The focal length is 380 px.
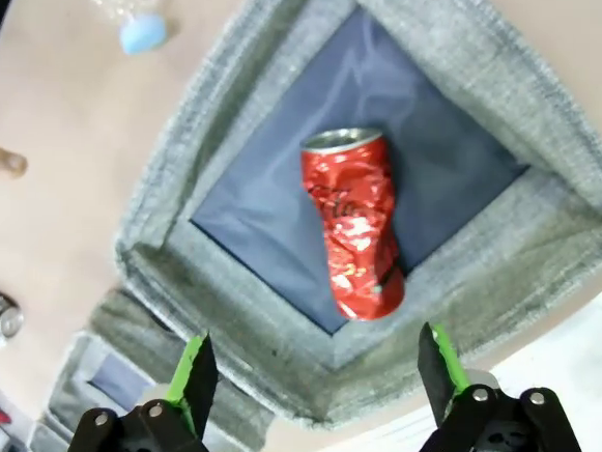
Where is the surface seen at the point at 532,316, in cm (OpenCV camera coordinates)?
(12.9, 4.9, 18.0)

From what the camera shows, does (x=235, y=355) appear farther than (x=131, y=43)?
Yes

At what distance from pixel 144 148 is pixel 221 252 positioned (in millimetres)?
109

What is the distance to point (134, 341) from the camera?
320 mm

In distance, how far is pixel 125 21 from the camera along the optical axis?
212 mm

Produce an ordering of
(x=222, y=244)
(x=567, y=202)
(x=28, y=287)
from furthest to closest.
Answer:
(x=28, y=287) > (x=222, y=244) > (x=567, y=202)

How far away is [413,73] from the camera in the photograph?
22.0 cm

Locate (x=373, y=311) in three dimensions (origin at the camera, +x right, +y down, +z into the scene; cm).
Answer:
(4.8, 5.6, 24.2)

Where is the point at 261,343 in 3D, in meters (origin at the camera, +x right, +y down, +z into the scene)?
(-0.034, 0.101, 0.314)

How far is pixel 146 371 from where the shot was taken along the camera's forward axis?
304 millimetres

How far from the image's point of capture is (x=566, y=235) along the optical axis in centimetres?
19.2

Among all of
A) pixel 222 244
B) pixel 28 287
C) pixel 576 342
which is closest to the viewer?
pixel 222 244

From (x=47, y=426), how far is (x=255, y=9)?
0.64m

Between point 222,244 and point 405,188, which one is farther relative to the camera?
point 222,244

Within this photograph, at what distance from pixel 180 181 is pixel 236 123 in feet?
0.18

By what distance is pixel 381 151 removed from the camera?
21.0 centimetres

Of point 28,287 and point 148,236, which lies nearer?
point 148,236

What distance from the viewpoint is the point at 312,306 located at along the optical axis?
0.31m

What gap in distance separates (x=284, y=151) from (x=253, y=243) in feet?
0.26

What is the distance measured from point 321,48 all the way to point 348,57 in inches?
0.71

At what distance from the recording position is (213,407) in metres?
0.33

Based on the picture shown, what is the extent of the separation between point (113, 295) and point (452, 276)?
326 millimetres

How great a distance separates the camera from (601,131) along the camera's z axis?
0.672 feet
